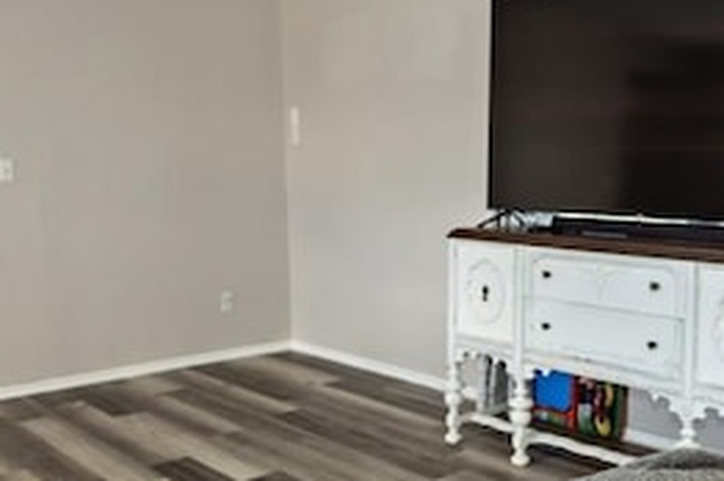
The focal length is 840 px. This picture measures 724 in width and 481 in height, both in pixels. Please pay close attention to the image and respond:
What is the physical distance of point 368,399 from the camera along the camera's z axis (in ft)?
14.3

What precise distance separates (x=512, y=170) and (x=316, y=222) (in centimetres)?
194

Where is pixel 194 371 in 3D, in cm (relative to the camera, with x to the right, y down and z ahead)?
(-93, 77, 513)

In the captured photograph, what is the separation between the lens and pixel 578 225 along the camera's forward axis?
3.39 meters

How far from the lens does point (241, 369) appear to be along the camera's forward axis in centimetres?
516

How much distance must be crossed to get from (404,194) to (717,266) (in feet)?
7.44

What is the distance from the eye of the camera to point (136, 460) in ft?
11.9

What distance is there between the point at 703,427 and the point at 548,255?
36.5 inches

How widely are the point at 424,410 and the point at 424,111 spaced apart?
1546 millimetres

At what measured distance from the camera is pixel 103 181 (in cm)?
494

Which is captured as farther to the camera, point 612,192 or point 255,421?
point 255,421

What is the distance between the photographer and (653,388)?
2791mm

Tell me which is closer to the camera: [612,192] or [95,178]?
[612,192]

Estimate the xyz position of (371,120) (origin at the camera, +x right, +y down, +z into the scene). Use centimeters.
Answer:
(8, -67, 481)

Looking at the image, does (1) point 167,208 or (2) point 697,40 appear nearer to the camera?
(2) point 697,40

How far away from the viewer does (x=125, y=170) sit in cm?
501

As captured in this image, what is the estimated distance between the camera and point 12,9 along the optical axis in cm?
464

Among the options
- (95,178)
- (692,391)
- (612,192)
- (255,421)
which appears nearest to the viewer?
(692,391)

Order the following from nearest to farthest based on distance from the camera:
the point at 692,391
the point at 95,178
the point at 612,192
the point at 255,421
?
the point at 692,391
the point at 612,192
the point at 255,421
the point at 95,178

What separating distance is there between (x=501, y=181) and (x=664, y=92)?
35.8 inches

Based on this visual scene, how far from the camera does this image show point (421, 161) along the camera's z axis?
4477 mm

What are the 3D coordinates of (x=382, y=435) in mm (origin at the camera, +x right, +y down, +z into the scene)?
(110, 877, 3781)

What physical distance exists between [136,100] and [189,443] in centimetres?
210
